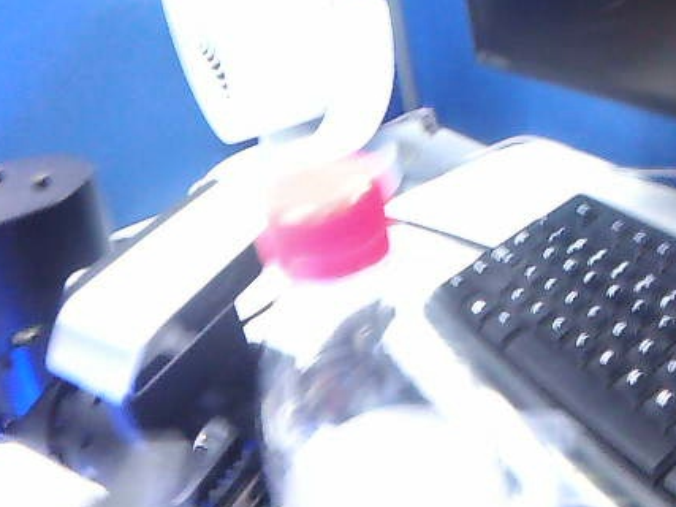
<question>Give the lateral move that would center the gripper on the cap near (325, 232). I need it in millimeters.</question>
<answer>Left by 14 millimeters</answer>
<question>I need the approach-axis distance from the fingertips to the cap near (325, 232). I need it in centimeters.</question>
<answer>~6.9 centimeters</answer>
